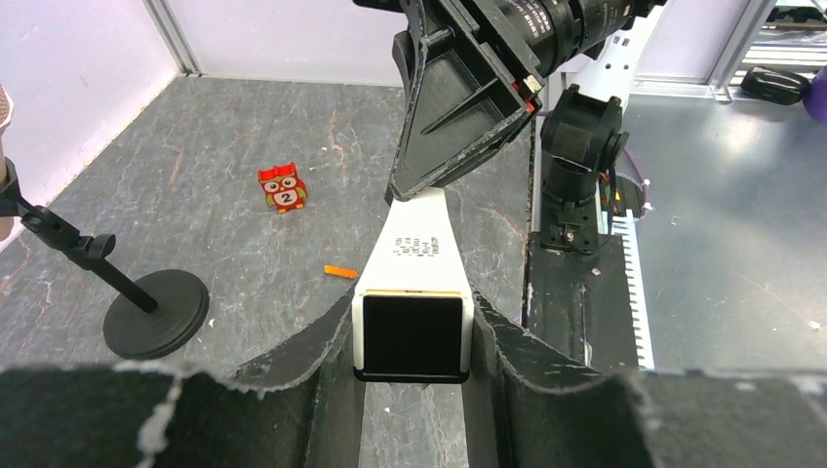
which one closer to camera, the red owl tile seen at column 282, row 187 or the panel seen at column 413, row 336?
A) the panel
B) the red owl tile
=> A
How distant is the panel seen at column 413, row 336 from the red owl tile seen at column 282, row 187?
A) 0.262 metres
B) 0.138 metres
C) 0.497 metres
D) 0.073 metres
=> C
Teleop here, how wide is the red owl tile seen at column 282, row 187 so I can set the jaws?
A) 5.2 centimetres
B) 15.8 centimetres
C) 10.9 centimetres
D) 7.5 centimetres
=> A
